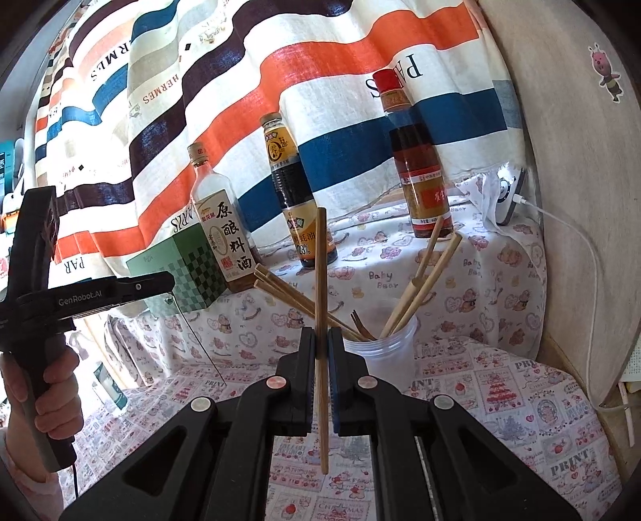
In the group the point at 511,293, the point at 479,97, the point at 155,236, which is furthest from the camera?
the point at 155,236

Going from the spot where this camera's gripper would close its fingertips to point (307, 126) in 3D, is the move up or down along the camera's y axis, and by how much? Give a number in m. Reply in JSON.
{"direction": "up", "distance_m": 0.214}

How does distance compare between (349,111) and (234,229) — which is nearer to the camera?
(349,111)

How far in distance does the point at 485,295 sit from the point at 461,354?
89 mm

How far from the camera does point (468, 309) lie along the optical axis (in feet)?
1.035

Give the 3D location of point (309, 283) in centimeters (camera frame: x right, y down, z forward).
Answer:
(-1.6, 1.8, 35.1)

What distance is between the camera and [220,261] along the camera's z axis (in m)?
0.376

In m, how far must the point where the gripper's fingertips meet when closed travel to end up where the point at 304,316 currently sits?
0.248

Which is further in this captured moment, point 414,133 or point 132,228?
point 132,228

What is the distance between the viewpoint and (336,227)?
43.6 centimetres

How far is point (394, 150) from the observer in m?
0.313

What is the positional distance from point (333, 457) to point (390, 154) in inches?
15.90

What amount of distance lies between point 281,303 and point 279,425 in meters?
0.310

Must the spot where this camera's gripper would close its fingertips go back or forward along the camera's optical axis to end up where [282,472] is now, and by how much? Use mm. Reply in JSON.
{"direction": "forward", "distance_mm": 79}

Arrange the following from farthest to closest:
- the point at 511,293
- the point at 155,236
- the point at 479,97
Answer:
the point at 155,236 → the point at 511,293 → the point at 479,97

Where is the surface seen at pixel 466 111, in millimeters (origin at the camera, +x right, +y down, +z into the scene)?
(189, -206, 227)

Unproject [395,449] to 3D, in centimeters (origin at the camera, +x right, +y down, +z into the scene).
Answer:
(1.9, 4.5, 4.8)

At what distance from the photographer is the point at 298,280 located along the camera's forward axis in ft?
1.173

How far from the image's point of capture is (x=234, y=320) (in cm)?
39.6

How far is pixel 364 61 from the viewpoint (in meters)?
0.273

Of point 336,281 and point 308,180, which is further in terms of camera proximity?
point 336,281

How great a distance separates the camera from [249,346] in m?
0.409

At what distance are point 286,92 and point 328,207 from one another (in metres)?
0.165

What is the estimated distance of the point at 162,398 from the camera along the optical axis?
38.3cm

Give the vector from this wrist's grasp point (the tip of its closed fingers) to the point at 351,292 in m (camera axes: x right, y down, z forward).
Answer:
(0.043, -0.005, 0.210)

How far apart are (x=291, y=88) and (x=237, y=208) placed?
0.202 metres

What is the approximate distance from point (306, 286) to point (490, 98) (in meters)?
0.395
